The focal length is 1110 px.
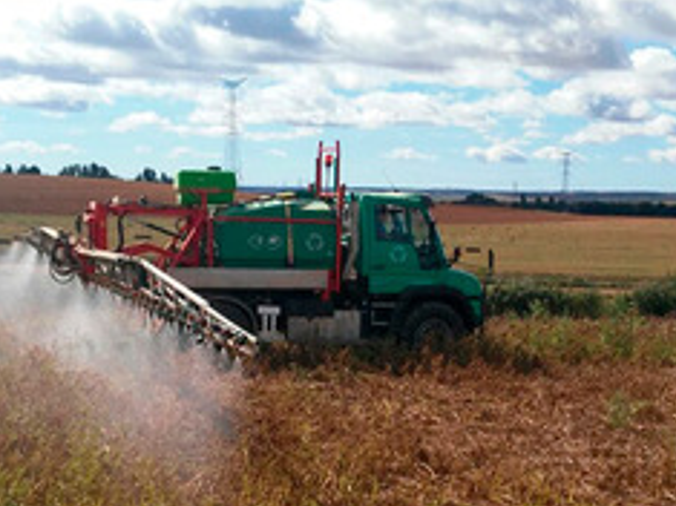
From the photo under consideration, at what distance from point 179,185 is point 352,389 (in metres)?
5.32

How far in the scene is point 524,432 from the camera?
11458 mm

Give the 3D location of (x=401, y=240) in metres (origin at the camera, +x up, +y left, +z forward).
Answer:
(0.20, -0.99, 17.14)

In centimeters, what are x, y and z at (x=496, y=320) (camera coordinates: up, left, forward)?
(-135, -317, 2199)

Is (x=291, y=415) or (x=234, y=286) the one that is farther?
(x=234, y=286)

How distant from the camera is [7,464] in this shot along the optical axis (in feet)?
29.1

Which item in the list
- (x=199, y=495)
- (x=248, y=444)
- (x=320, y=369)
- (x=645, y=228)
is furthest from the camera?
(x=645, y=228)

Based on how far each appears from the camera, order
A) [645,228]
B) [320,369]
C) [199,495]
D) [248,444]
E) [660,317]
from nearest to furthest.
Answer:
1. [199,495]
2. [248,444]
3. [320,369]
4. [660,317]
5. [645,228]

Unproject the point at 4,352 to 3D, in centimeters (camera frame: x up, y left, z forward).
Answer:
(-118, 394, 1353)

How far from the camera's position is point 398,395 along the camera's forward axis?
1319cm

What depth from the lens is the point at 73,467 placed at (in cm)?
827

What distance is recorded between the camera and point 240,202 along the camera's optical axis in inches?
685

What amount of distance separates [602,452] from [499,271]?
33599 mm

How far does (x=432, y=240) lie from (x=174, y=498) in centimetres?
983

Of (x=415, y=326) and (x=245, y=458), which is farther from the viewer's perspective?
(x=415, y=326)

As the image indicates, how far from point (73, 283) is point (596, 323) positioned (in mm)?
10853

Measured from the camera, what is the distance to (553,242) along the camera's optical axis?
61731mm

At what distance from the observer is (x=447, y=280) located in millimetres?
17188

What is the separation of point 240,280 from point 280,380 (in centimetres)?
382

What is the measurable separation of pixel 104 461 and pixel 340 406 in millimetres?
3940

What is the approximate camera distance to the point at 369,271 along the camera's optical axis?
1703cm

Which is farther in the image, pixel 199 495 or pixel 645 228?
pixel 645 228

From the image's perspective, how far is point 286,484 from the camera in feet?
28.3
